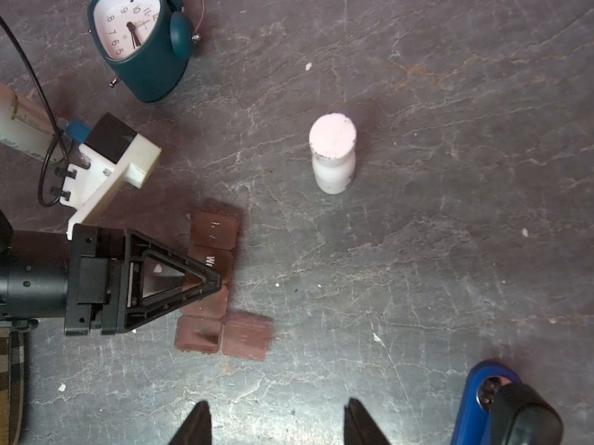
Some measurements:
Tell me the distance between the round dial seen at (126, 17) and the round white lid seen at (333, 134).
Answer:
24.8 cm
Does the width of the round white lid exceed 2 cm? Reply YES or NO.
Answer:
YES
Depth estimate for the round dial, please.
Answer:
28.9 cm
